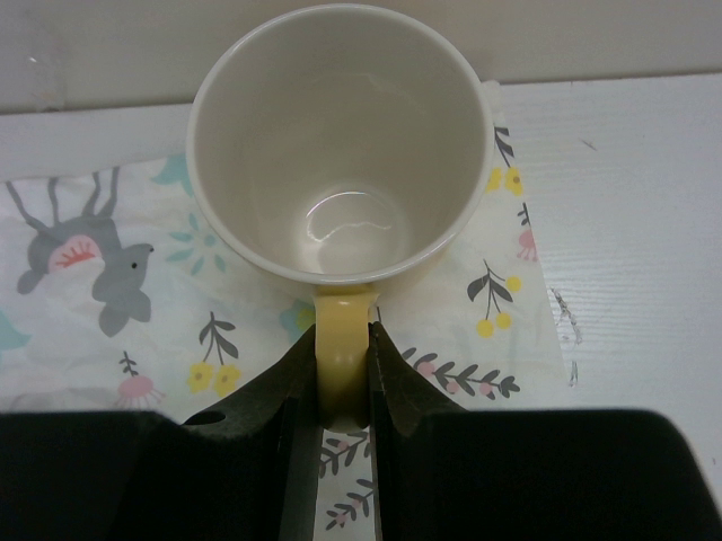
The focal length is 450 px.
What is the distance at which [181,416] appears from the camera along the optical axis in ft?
0.68

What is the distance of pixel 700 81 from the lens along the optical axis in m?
0.22

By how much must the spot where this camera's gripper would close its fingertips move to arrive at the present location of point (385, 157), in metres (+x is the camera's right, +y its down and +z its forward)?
(0.014, -0.066, 0.028)

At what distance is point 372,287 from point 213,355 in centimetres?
12.5

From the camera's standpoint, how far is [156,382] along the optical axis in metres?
0.21

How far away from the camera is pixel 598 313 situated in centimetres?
20.5

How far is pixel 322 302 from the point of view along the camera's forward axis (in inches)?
4.67

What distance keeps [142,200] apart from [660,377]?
10.42 inches

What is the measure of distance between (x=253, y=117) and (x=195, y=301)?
0.11m

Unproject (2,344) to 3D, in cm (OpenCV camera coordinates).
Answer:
(-18.1, 3.5, 22.2)

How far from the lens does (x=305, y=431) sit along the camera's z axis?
0.279 feet

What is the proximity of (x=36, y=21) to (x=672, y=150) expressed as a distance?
0.977ft

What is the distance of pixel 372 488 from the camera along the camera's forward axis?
7.62 inches

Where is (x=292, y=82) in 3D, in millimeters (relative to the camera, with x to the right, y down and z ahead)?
(-23, -61, 142)

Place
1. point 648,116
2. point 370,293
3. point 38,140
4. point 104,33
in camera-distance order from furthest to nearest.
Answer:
point 38,140, point 648,116, point 104,33, point 370,293

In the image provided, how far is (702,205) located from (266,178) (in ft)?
0.67

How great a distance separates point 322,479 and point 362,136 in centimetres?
14.8

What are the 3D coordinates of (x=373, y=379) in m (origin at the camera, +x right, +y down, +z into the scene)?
(0.002, 0.022, 0.095)

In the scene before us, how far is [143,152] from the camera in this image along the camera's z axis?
238 millimetres

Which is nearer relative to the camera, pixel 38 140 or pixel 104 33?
pixel 104 33

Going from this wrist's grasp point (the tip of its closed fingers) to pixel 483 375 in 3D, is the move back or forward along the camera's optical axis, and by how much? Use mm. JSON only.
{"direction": "forward", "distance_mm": 53}

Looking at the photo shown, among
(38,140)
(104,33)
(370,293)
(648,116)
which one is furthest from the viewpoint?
(38,140)

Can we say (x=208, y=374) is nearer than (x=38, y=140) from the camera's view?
Yes

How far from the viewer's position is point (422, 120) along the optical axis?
5.73 inches

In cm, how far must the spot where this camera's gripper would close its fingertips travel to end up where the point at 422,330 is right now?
6.7

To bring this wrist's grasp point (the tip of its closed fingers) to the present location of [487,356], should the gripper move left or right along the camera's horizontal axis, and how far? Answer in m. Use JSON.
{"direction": "right", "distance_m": 0.062}
